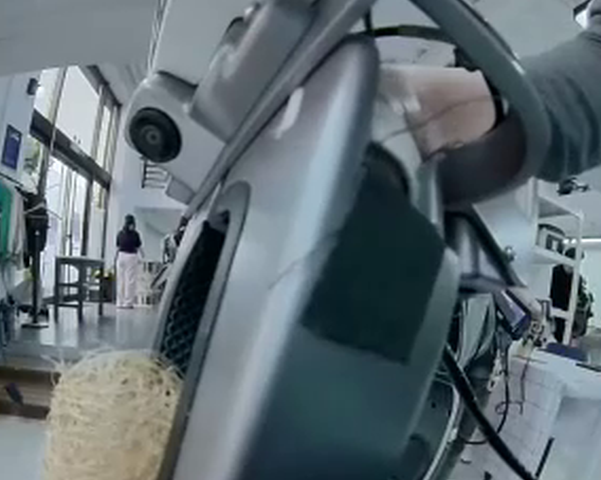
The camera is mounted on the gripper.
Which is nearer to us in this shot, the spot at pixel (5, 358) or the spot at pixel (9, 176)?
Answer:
the spot at pixel (5, 358)
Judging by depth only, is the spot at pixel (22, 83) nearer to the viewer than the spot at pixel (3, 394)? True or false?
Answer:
false
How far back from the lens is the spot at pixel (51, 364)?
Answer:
approx. 1.66 metres
